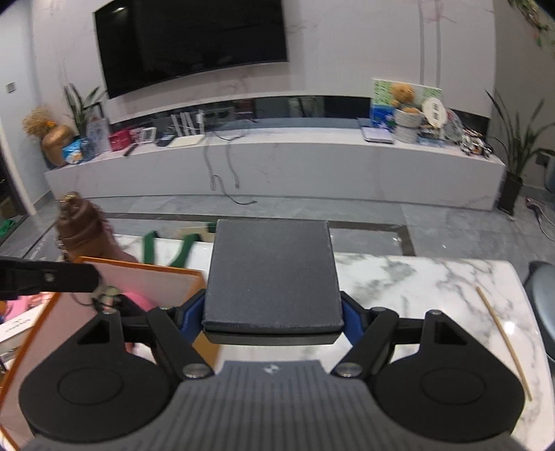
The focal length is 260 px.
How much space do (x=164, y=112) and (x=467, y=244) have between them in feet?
6.251

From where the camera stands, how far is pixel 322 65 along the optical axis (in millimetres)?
1135

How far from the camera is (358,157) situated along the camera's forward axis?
1.168m

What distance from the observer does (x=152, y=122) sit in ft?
5.044

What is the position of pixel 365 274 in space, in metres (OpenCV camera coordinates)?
(0.149, 0.065, 0.396)

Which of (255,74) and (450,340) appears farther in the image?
(255,74)

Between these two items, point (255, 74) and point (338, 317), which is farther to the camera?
point (255, 74)

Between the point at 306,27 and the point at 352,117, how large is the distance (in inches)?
23.06

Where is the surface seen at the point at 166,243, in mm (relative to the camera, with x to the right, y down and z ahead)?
(-218, 20, 505)

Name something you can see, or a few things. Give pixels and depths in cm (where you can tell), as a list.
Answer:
- grey round stool (541,305)
- marble table (416,288): 35.8 cm
- flat dark grey box (272,271): 12.7 cm
- wooden stick (507,341)

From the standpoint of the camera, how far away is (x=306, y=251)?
134 mm

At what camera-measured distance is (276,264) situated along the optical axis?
0.425 feet

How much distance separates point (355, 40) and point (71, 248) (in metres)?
1.427

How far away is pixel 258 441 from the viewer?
3.5 cm

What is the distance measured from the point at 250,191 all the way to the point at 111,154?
1.065 m

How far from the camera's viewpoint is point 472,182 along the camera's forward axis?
106.8 cm

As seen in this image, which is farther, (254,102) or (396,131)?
(254,102)

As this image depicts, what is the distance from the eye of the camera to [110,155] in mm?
1498
